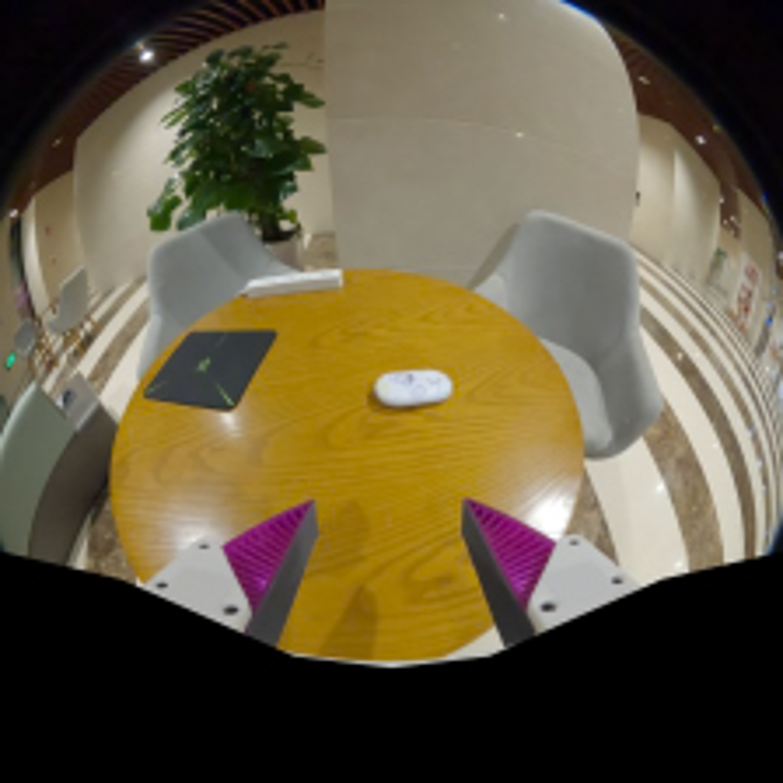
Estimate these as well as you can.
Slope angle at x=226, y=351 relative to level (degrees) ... 0°
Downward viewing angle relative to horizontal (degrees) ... 47°
